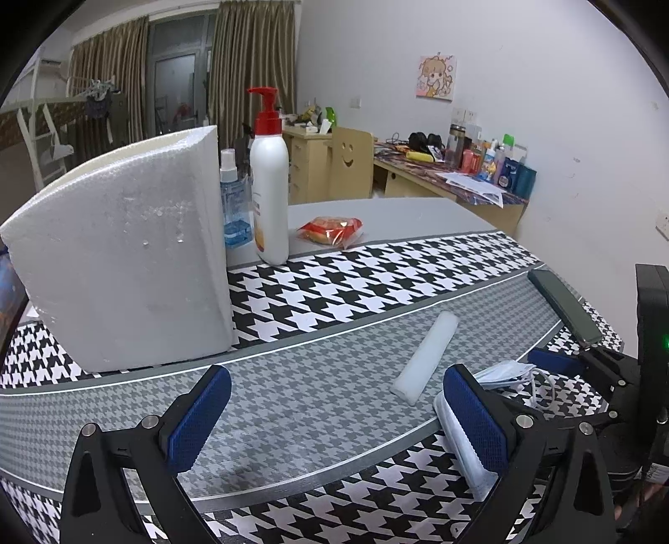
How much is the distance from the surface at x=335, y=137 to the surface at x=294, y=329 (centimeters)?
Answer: 117.7
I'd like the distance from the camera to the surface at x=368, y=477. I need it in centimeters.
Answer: 13.2
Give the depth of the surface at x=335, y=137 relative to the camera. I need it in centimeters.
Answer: 110.2
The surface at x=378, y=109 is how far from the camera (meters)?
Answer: 1.572
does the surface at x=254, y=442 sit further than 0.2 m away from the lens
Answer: Nope.
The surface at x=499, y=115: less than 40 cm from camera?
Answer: Nope.
